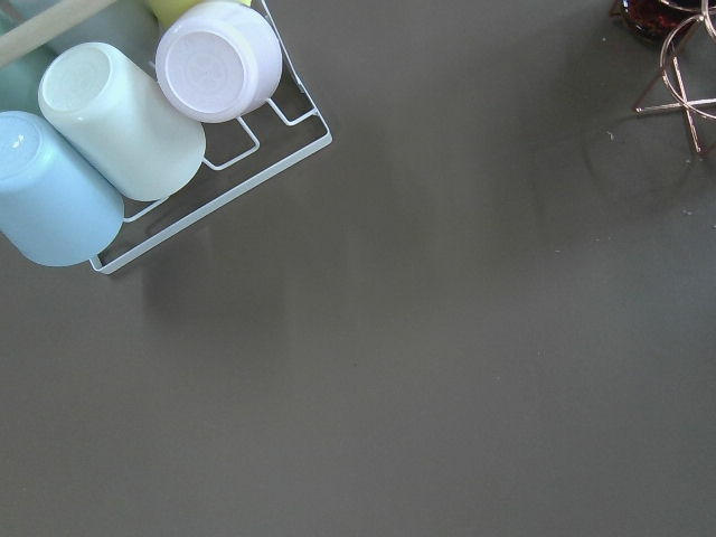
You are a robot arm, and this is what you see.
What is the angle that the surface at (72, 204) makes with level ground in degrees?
78°.
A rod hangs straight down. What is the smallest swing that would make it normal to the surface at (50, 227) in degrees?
70°.
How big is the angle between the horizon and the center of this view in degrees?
77°.
